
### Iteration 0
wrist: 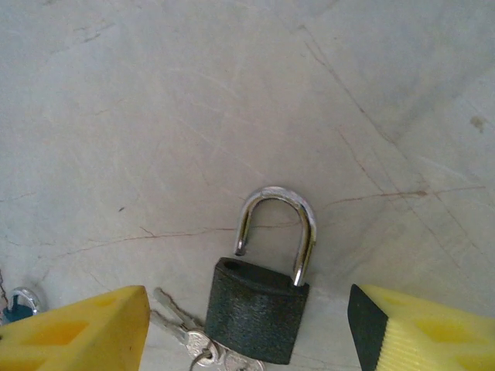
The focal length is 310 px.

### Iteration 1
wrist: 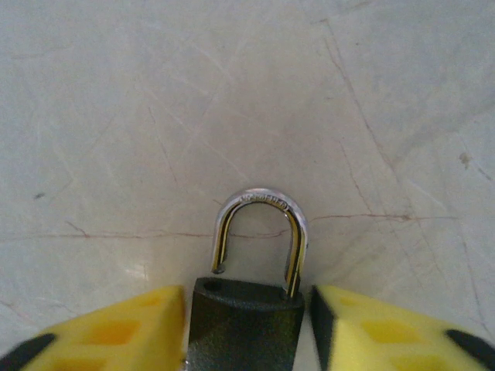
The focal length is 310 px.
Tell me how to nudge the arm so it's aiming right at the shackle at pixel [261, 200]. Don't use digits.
zero centimetres to the right / three centimetres up

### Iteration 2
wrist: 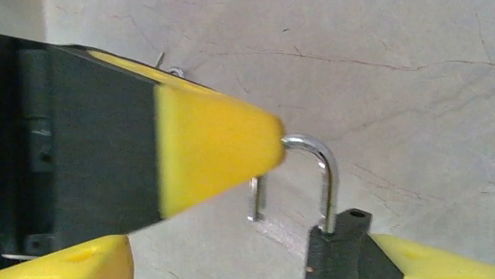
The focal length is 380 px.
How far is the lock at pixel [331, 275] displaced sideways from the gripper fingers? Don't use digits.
three centimetres to the right

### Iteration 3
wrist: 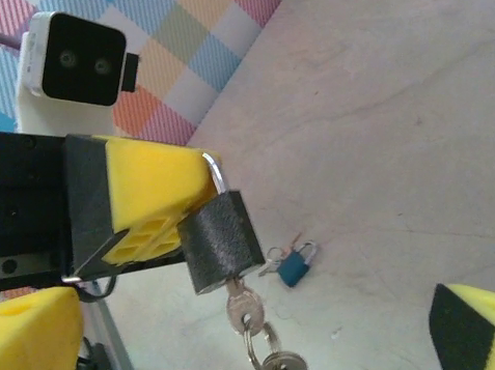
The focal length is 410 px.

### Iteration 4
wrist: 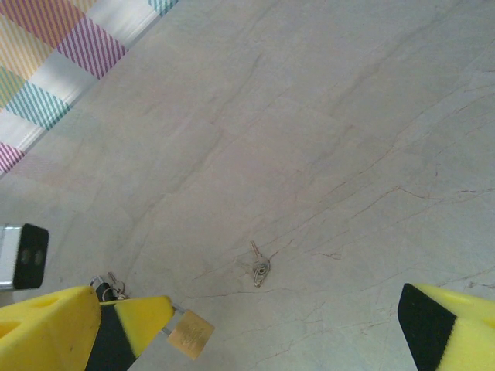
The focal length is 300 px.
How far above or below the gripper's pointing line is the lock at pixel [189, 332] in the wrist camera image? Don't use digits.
eleven centimetres down
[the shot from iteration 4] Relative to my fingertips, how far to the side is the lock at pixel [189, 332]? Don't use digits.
four centimetres to the left
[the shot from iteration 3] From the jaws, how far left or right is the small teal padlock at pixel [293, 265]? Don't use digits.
four centimetres to the right
